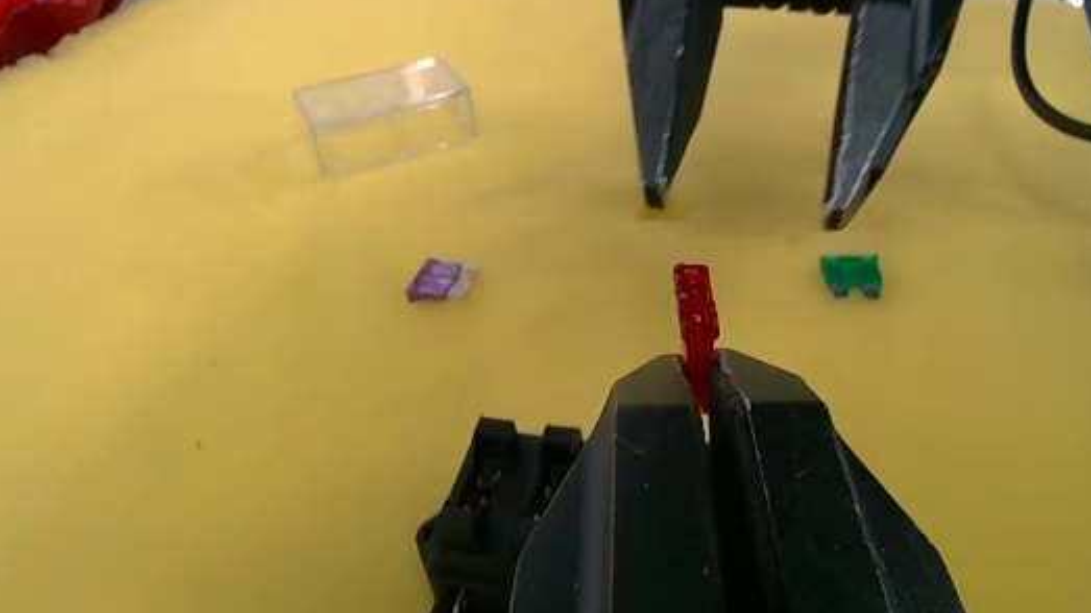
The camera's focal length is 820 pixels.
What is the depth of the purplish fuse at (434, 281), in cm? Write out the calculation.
Physical size ≈ 1.9 cm
Edges: (411, 281), (472, 281)
Apparent size = 472 − 411 = 61 px
Distance = focal length × physical size ÷ apparent size = 820 × 1.9 ÷ 61 = 25.5 cm
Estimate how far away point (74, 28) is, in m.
0.430
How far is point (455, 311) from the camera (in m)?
0.253
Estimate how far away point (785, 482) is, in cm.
6.7
